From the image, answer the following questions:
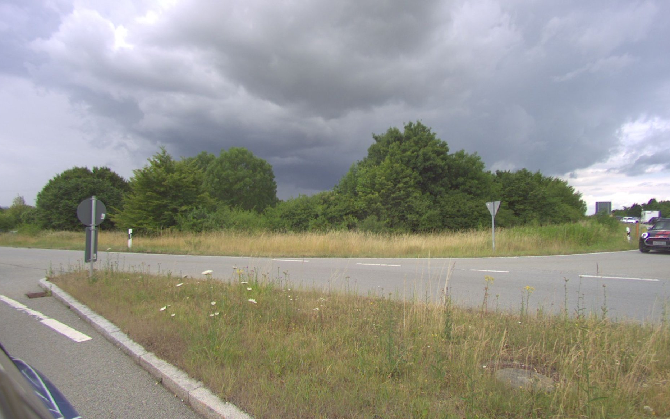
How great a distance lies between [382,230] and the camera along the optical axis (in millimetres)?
24859

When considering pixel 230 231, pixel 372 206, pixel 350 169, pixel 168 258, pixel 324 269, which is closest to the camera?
pixel 324 269

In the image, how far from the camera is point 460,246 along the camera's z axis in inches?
684

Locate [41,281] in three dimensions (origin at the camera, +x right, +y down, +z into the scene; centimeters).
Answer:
(-616, 146, 743)

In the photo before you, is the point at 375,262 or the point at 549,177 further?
the point at 549,177

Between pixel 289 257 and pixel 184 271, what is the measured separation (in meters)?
5.08

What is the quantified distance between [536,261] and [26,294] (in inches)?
554

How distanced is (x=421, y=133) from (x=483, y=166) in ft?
19.3

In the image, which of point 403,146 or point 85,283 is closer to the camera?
point 85,283

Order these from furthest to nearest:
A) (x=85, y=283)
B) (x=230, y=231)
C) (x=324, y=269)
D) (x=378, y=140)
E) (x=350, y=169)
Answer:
(x=378, y=140) > (x=350, y=169) > (x=230, y=231) > (x=324, y=269) > (x=85, y=283)

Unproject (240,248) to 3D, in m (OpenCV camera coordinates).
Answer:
(-4.67, 1.87, 17.68)

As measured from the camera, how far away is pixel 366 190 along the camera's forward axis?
1097 inches

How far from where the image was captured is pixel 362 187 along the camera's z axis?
2896cm

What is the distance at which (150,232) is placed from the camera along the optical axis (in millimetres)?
24918

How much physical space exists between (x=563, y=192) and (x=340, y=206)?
2398cm

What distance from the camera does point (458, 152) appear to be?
3280 centimetres

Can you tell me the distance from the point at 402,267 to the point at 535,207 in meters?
28.5

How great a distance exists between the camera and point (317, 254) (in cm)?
1595

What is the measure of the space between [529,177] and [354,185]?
18.5 metres

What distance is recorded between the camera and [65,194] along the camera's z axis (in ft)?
120

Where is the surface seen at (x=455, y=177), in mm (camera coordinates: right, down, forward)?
(10726, -2730, 31962)

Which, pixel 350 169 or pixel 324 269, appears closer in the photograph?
pixel 324 269

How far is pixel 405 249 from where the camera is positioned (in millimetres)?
16940
